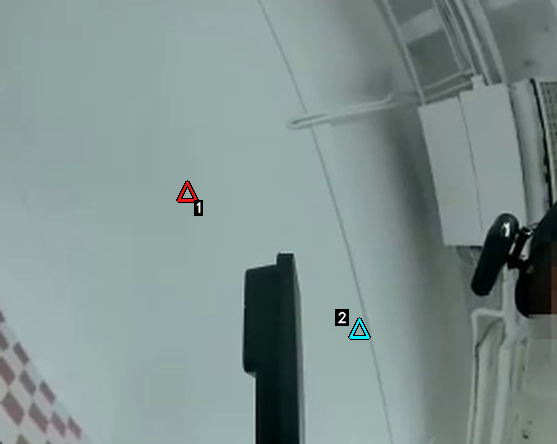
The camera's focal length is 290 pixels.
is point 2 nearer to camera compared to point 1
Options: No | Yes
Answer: No
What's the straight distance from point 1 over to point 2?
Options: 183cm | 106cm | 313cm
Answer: 106cm
